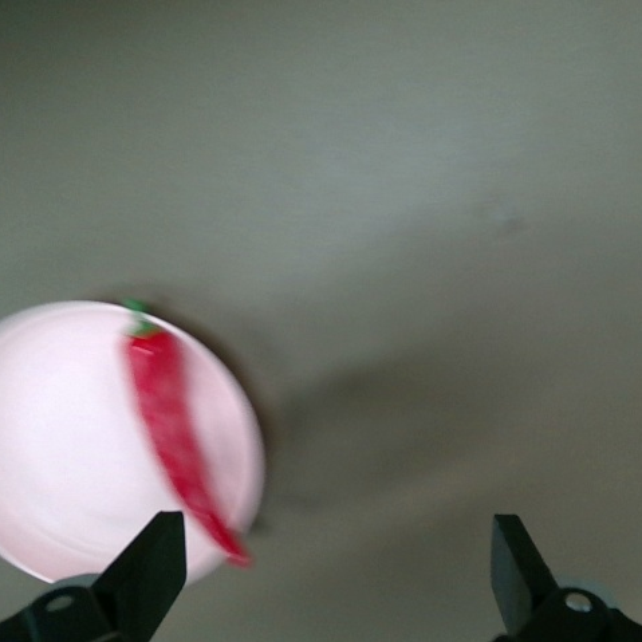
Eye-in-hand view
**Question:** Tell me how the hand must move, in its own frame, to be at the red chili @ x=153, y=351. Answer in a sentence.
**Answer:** I'd say 123 millimetres to the left, 34 millimetres up and 151 millimetres forward.

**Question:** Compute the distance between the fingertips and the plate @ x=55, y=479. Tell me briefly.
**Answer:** 286 millimetres.

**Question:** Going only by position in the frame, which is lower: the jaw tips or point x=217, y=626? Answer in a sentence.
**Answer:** Point x=217, y=626 is lower in the frame.

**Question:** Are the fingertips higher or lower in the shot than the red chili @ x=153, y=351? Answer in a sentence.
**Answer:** In the shot, the fingertips appear lower than the red chili @ x=153, y=351.

